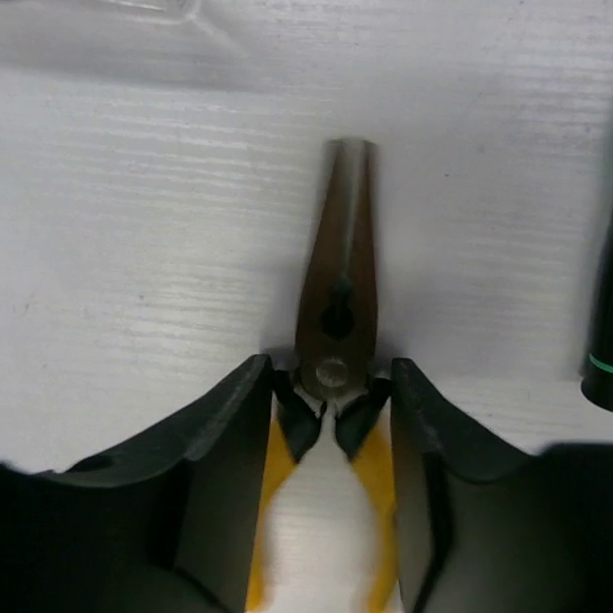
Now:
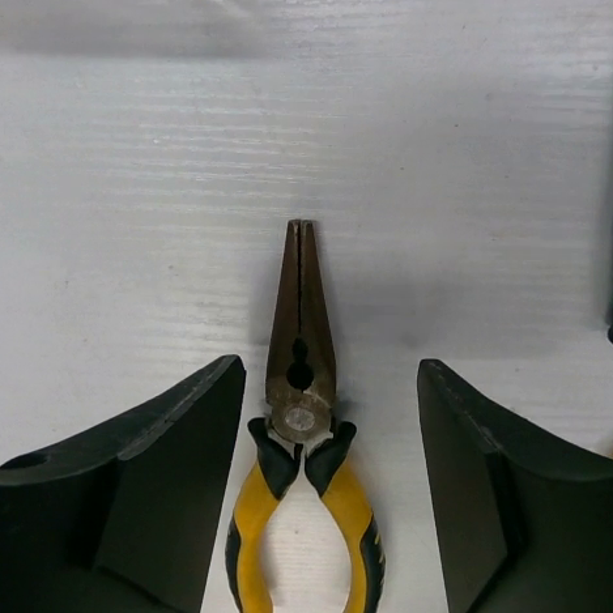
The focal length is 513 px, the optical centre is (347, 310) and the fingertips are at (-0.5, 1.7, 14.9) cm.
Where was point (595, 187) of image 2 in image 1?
[579, 245]
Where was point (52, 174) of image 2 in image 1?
[18, 194]
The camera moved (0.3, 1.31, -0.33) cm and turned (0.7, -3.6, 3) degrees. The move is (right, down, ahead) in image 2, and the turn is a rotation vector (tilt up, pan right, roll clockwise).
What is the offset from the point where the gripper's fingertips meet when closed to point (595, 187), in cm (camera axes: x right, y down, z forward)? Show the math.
In image 1: (579, 245)
Lens distortion: small
With the camera's turn undone = (579, 245) rotated by (-0.7, 3.6, -3) degrees = (615, 236)
Shift in y = 236 − 187 = 49 px
Pixels from centre = 236 − 310 = -74 px
Depth = (focal length × move down − pixels from centre × move ahead) ÷ shift = (513 × 1.31 − (-74) × (-0.33)) ÷ 49 = (672.03 − 24.42) ÷ 49 = 647.61 ÷ 49 = 13.2 cm
Right of the camera = (x − centre x) × depth ÷ focal length = (595 − 347) × 13.2 ÷ 513 = 6.4 cm
Down from the camera = (y − centre y) × depth ÷ focal length = (187 − 310) × 13.2 ÷ 513 = -3.2 cm
Offset = (right, down, depth) − fingertips = (6.4, -3.2, 13.2) − (-0.5, 1.7, 14.9) = (6.9, -4.9, -1.7) cm
Would the fingertips close on that exact spot? no
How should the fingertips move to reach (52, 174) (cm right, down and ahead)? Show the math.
In image 1: (18, 194)
Lens distortion: small
With the camera's turn undone = (18, 194) rotated by (-0.7, 3.6, -3) degrees = (57, 221)
Shift in y = 221 − 174 = 47 px
Pixels from centre = 221 − 310 = -89 px
Depth = (focal length × move down − pixels from centre × move ahead) ÷ shift = (513 × 1.31 − (-89) × (-0.33)) ÷ 47 = (672.03 − 29.37) ÷ 47 = 642.66 ÷ 47 = 13.7 cm
Right of the camera = (x − centre x) × depth ÷ focal length = (52 − 347) × 13.7 ÷ 513 = -7.9 cm
Down from the camera = (y − centre y) × depth ÷ focal length = (174 − 310) × 13.7 ÷ 513 = -3.6 cm
Offset = (right, down, depth) − fingertips = (-7.9, -3.6, 13.7) − (-0.5, 1.7, 14.9) = (-7.4, -5.3, -1.2) cm
Would the fingertips close on that exact spot? no
